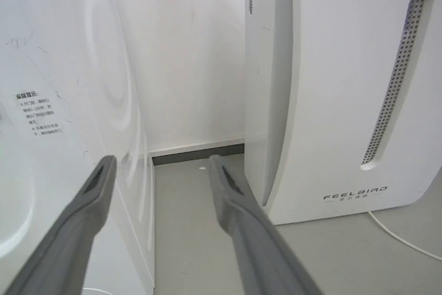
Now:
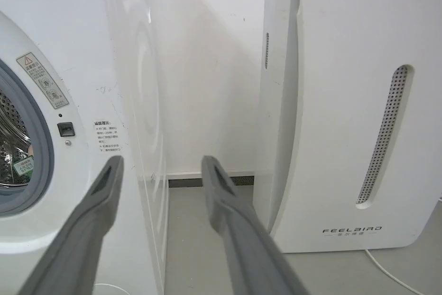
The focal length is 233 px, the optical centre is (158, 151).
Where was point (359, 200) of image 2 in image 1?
[364, 160]
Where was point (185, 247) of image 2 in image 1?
[175, 229]
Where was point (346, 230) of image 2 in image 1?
[349, 194]
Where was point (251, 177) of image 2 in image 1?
[241, 145]
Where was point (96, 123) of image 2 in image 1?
[18, 96]
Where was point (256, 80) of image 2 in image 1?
[239, 33]
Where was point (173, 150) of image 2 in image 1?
[154, 124]
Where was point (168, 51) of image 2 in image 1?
[133, 5]
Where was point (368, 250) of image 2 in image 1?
[371, 212]
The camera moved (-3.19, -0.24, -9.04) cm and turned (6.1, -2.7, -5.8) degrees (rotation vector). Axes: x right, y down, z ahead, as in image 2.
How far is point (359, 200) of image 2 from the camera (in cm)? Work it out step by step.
Match in image 1: (364, 160)
Lens distortion: too large to triangulate
Depth by eye ≈ 53.5 cm
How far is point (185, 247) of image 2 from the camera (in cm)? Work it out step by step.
Match in image 1: (175, 229)
Lens distortion: small
Corrected for the turn = (175, 229) rotated by (-6.1, 2.7, 5.8) degrees = (177, 260)
Shift in y = 260 − 247 = 13 px
Pixels from centre = 260 − 151 = 109 px
Depth = (focal length × move down − pixels from centre × move ahead) ÷ shift = (233 × (-0.24) − 109 × (-9.04)) ÷ 13 = (-55.92 − (-985.36)) ÷ 13 = 929.44 ÷ 13 = 71.5 cm
